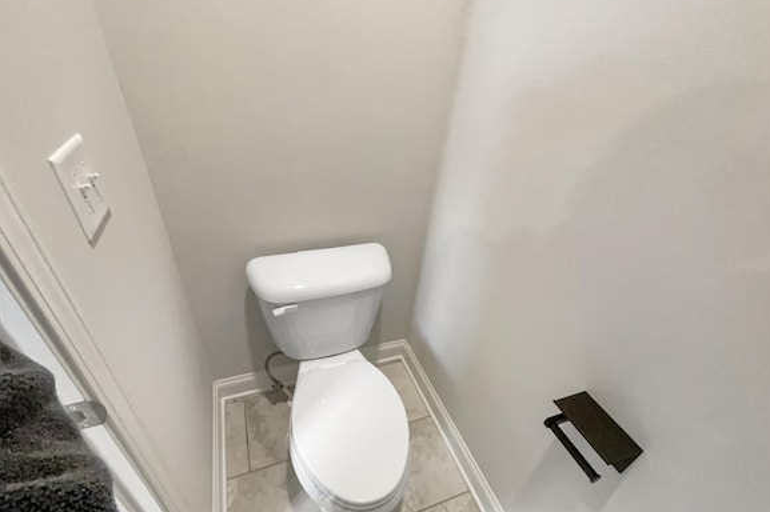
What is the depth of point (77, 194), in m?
0.480
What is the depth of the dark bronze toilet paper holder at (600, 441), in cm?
68.5
